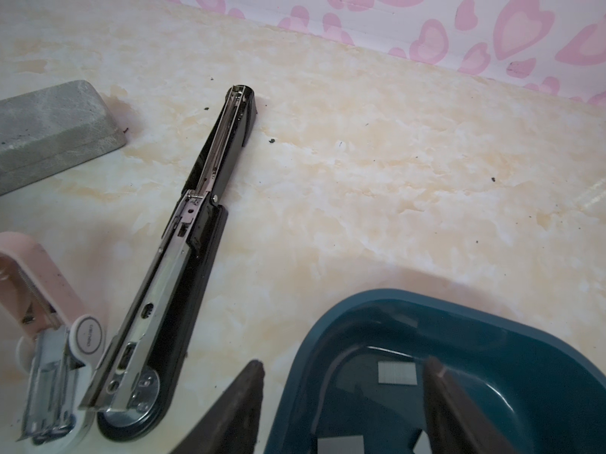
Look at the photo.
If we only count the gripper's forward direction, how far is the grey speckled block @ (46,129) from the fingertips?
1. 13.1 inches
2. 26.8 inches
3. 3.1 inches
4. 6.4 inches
4
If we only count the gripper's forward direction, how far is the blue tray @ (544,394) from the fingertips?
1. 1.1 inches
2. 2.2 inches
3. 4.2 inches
1
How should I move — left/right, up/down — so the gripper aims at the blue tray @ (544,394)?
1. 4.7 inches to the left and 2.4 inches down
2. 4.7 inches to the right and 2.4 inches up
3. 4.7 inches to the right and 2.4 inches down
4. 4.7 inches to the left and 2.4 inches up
3
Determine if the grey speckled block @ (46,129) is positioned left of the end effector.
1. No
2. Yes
2
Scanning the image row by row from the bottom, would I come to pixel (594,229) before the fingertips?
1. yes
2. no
2
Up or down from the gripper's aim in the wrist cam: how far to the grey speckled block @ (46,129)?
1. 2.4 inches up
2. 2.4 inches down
1
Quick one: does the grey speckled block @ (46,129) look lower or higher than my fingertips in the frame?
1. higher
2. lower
1
